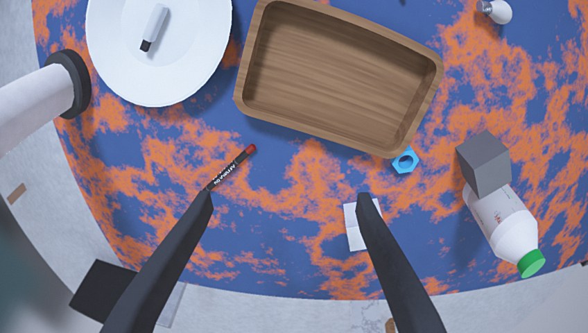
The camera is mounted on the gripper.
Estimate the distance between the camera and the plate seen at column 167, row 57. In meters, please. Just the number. 0.211
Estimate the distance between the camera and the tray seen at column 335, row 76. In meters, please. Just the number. 0.215
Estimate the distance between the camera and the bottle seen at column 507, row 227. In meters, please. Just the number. 0.187
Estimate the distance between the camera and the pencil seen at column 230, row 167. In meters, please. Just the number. 0.270
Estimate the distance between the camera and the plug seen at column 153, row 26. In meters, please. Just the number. 0.183
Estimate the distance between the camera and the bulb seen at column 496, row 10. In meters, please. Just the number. 0.147
